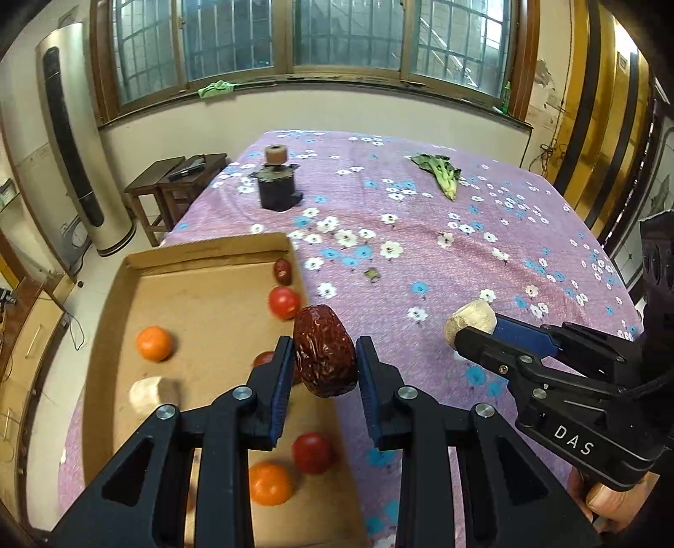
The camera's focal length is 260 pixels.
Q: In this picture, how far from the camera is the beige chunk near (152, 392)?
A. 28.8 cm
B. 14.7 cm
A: B
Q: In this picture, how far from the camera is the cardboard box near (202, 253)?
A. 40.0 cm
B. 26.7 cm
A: B
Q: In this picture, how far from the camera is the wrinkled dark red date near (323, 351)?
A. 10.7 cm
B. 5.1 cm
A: A
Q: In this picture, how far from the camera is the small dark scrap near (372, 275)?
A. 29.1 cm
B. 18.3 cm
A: A
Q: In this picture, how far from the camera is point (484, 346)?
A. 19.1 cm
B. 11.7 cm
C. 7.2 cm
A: B
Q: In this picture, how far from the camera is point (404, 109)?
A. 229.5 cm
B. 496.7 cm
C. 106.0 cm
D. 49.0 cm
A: C
